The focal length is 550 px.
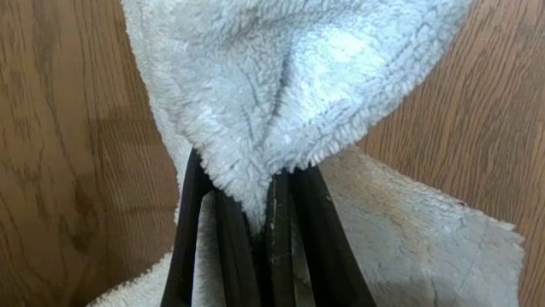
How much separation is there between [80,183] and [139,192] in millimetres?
54

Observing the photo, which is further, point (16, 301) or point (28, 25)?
point (16, 301)

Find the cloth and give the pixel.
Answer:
(288,16)

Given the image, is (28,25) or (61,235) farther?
(61,235)

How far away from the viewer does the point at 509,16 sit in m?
0.473

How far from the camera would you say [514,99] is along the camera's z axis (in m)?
0.498

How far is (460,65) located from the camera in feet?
1.584

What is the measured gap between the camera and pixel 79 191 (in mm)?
491

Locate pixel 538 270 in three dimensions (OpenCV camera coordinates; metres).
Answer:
(0.254, 0.113, 0.562)

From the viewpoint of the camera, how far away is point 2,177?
47.9 centimetres

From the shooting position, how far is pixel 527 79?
1.617 ft

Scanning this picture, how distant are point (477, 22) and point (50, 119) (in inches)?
14.62

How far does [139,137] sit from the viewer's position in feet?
1.567

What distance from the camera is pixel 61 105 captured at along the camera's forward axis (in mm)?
462

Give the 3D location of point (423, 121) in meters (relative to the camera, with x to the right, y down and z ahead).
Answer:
(0.128, -0.029, 0.497)

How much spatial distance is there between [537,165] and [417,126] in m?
0.118

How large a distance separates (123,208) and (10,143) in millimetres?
118
